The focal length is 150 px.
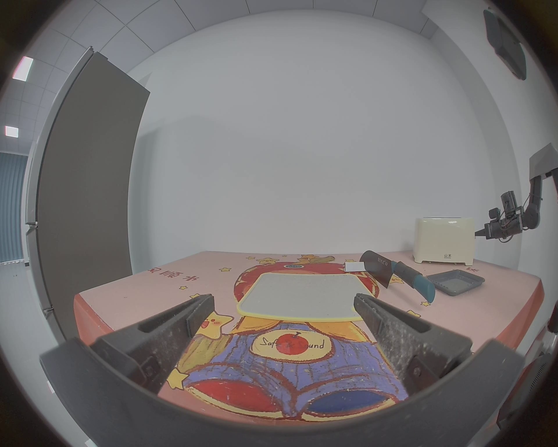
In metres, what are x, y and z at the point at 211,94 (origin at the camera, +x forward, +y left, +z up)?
(0.593, 0.338, 0.642)

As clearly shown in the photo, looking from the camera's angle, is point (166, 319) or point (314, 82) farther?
point (314, 82)

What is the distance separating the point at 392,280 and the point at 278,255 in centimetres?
39.0

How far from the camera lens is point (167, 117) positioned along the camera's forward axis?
618 millimetres

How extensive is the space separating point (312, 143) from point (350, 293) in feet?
1.785

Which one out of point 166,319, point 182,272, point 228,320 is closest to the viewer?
point 166,319

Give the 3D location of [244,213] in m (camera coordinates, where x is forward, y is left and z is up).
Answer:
(0.615, 0.139, 0.038)

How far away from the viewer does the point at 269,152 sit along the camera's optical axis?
588 mm

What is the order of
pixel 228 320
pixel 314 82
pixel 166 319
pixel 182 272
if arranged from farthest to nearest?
pixel 314 82
pixel 182 272
pixel 228 320
pixel 166 319

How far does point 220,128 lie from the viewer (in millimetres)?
599

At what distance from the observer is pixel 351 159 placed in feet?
1.835

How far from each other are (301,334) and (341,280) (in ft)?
0.653

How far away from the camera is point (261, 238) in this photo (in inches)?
24.20

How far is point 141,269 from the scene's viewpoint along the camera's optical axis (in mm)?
658

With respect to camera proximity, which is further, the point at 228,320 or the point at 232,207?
the point at 232,207

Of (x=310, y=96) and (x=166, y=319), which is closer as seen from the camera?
(x=166, y=319)

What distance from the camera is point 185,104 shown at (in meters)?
0.607

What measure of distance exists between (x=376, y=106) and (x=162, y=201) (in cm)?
110.8

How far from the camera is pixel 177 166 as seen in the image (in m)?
0.625

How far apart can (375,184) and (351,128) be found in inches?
10.04

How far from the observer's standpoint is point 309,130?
1.851 ft

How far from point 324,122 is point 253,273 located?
0.629 meters

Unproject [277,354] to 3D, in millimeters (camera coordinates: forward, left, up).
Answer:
(145, 1, -153)
